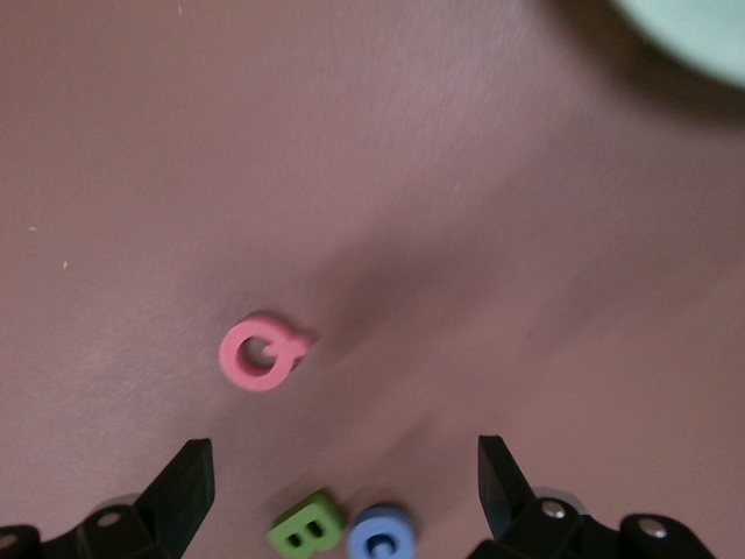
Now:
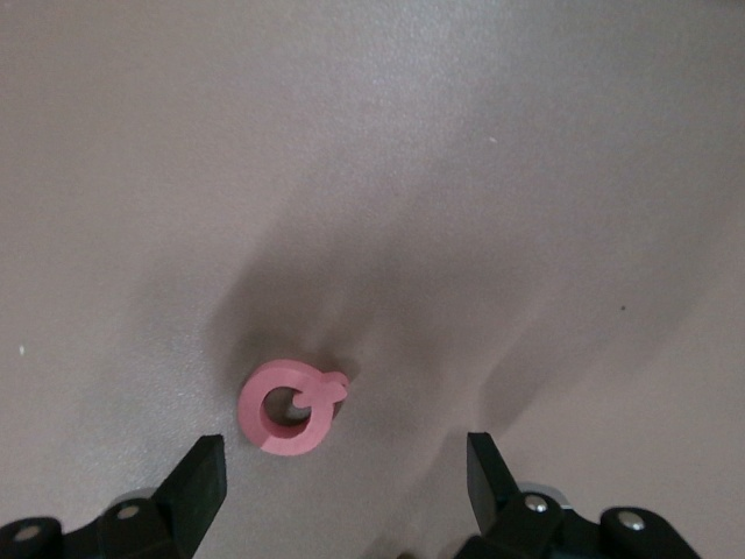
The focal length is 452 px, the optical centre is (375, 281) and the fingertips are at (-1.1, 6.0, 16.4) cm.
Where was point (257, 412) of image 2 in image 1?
[234, 352]
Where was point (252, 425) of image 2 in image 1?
[228, 361]
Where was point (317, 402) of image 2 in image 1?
[282, 354]
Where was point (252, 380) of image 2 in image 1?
[235, 327]
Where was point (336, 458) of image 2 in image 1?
[288, 401]
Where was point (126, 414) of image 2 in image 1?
[132, 330]
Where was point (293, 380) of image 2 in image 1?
[268, 333]
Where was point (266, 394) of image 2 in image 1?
[244, 340]
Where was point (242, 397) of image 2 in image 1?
[225, 339]
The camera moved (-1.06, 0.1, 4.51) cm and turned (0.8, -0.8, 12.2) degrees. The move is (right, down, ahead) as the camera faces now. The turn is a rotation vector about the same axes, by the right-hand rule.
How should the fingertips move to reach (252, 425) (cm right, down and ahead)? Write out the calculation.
In image 1: (228, 361)
Lens distortion: small
Corrected for the turn = (228, 361) rotated by (-0.8, 0.8, -12.2) degrees = (255, 396)
Parallax in y = 396 - 425 = -29 px
Pixels from centre = 396 - 281 = 115 px
Depth = (focal length · move down - pixels from centre · move ahead) / parallax = (452 · 0.1 - 115 · 4.51) / (-29) = (45.2 - 518.65) / (-29) = -473.45 / (-29) = 16.3 cm
Right of the camera = (x - centre x) · depth / focal length = (252 - 375) · 16.3 / 452 = -4.4 cm
Down from the camera = (y - centre y) · depth / focal length = (425 - 281) · 16.3 / 452 = 5.2 cm
Offset = (right, down, depth) - fingertips = (-4.4, 5.2, 16.3) - (-1.1, 6.0, 16.4) = (-3.3, -0.8, -0.1) cm
Between the fingers? maybe
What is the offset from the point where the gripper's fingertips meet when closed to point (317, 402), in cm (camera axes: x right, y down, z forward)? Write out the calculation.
In image 1: (282, 354)
Lens distortion: small
Corrected for the turn = (282, 354) rotated by (-0.8, 0.8, -12.2) degrees = (306, 378)
Parallax in y = 378 - 402 = -24 px
Pixels from centre = 378 - 281 = 97 px
Depth = (focal length · move down - pixels from centre · move ahead) / parallax = (452 · 0.1 - 97 · 4.51) / (-24) = (45.2 - 437.47) / (-24) = -392.27 / (-24) = 16.3 cm
Right of the camera = (x - centre x) · depth / focal length = (317 - 375) · 16.3 / 452 = -2.1 cm
Down from the camera = (y - centre y) · depth / focal length = (402 - 281) · 16.3 / 452 = 4.4 cm
Offset = (right, down, depth) - fingertips = (-2.1, 4.4, 16.3) - (-1.1, 6.0, 16.4) = (-1.0, -1.6, -0.1) cm
Between the fingers? maybe
